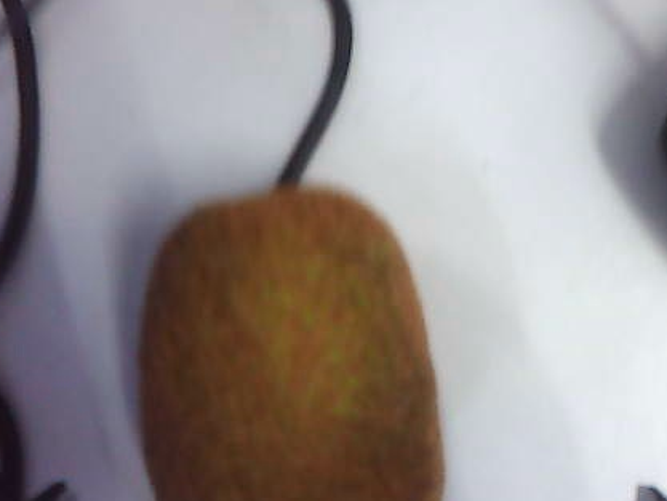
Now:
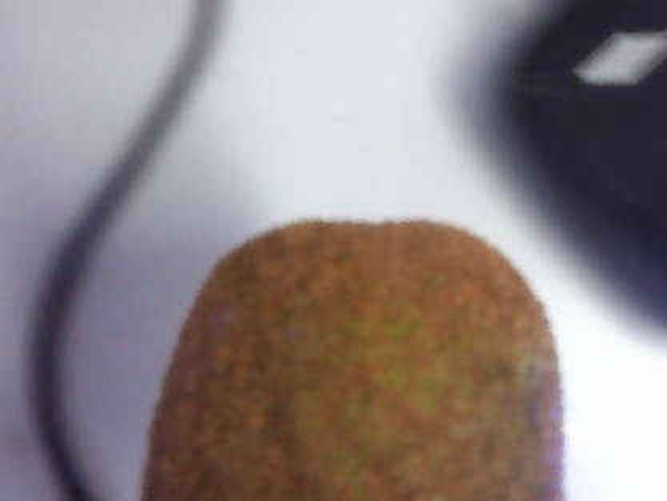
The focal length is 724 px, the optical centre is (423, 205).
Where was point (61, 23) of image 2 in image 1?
[193, 74]
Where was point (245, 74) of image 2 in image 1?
[375, 122]
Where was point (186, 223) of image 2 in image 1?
hidden
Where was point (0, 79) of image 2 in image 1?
[134, 132]
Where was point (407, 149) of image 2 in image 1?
[546, 200]
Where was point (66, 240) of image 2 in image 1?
hidden
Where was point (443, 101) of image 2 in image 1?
[586, 147]
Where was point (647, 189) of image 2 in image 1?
out of view
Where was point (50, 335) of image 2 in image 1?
hidden
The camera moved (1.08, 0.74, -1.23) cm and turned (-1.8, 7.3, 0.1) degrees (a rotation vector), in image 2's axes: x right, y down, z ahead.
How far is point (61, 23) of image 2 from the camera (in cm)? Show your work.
Same point in image 1: (193, 74)
Lens distortion: small
Without the rotation = (193, 74) rotated by (1.8, -7.3, -0.1) degrees = (84, 44)
Disparity in x = 84 − 61 = 23 px
Pixels from centre = 84 − 423 = -339 px
Depth = (focal length × move right − pixels from centre × move ahead) ÷ disparity = (724 × 1.08 − (-339) × (-1.23)) ÷ 23 = (781.92 − 416.97) ÷ 23 = 364.95 ÷ 23 = 15.9 cm
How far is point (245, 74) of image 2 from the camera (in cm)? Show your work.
Same point in image 1: (375, 122)
Lens distortion: small
Without the rotation = (375, 122) rotated by (1.8, -7.3, -0.1) degrees = (280, 97)
Disparity in x = 280 − 245 = 35 px
Pixels from centre = 280 − 423 = -143 px
Depth = (focal length × move right − pixels from centre × move ahead) ÷ disparity = (724 × 1.08 − (-143) × (-1.23)) ÷ 35 = (781.92 − 175.89) ÷ 35 = 606.03 ÷ 35 = 17.3 cm
